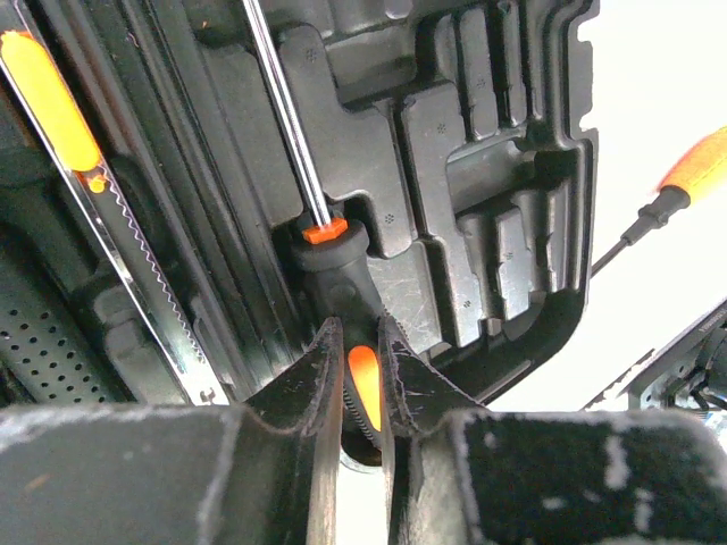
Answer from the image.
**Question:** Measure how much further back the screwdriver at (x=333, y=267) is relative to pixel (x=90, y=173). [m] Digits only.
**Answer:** 0.031

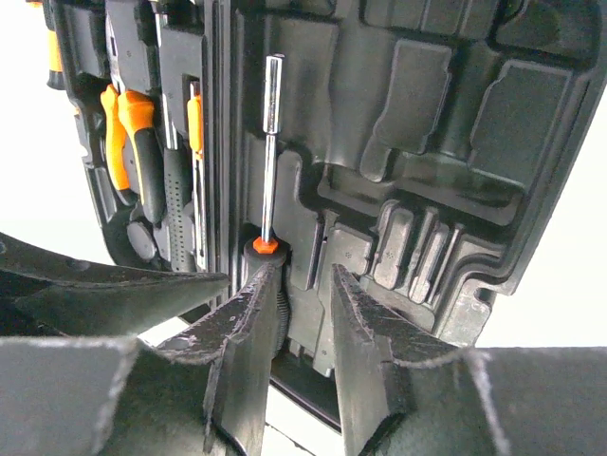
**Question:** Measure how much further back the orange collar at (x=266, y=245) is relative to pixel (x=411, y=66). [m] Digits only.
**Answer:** 0.078

